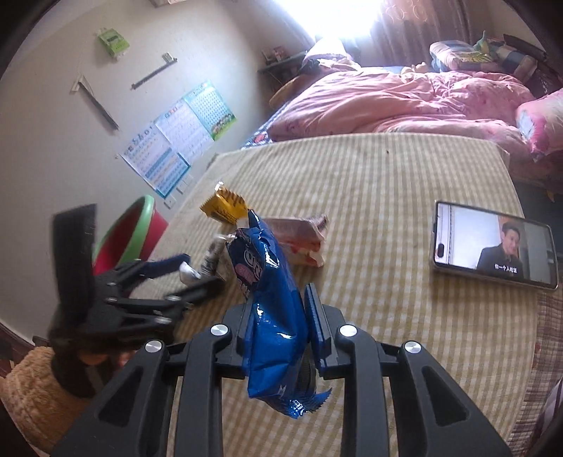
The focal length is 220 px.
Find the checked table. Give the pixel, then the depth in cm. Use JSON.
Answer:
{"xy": [387, 183], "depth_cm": 22.3}

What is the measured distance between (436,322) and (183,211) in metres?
0.416

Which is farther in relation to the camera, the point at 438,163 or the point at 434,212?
the point at 438,163

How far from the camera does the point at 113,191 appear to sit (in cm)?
124.3

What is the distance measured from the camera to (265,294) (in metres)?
0.097

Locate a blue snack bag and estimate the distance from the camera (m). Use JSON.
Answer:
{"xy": [267, 267], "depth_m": 0.099}

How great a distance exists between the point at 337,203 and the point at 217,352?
0.676 feet

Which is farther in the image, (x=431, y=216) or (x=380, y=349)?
(x=431, y=216)

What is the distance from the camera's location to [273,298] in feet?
0.311

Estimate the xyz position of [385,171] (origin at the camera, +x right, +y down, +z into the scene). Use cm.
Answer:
(12.6, -8.1, 23.5)

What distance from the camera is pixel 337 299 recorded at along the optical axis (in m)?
0.175

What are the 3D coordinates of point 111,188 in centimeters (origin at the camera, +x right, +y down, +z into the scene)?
(-129.0, -36.8, 122.3)

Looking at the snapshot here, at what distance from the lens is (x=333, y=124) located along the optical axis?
2.508 ft

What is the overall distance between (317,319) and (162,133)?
1947mm

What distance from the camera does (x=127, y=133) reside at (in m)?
1.224

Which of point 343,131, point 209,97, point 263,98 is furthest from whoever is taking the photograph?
point 263,98

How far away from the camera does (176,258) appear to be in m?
0.225

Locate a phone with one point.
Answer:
(493, 243)

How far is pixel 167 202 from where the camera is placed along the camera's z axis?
165.6cm
